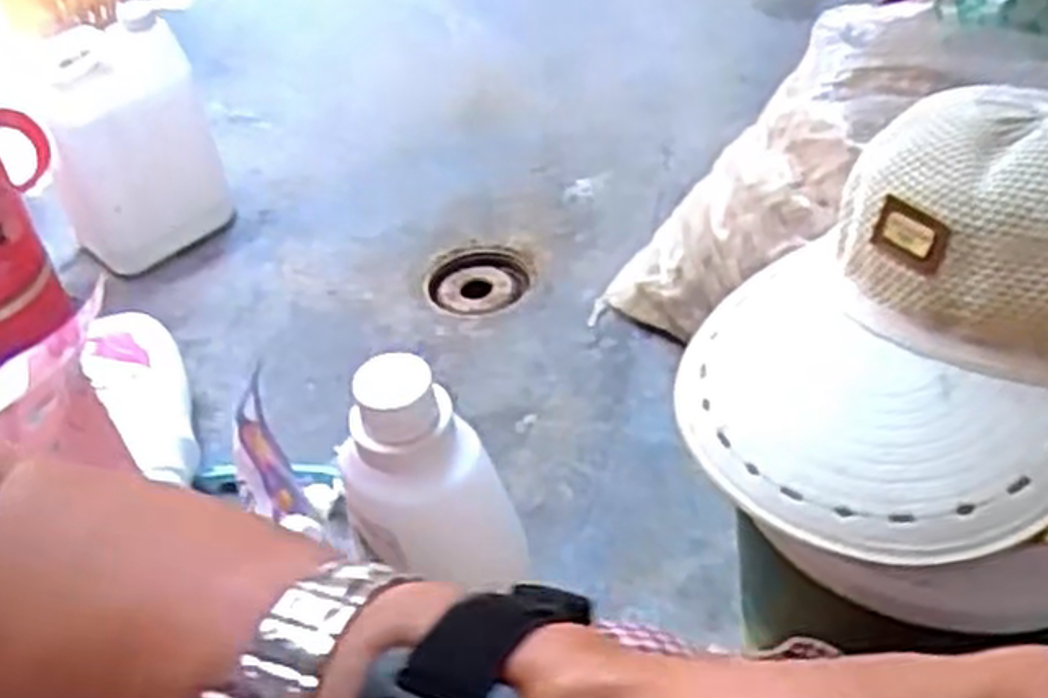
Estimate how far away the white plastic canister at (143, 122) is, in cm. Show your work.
Edge pixels: (77, 27), (158, 265)
Real size ≈ 28.8 cm
Apparent size = √((158 − 77)² + (265 − 27)²) = 251 px
Focal length ≈ 1140 px
Distance from the camera = focal length × real size ÷ apparent size = 1140 × 28.8 ÷ 251 = 130.8 cm
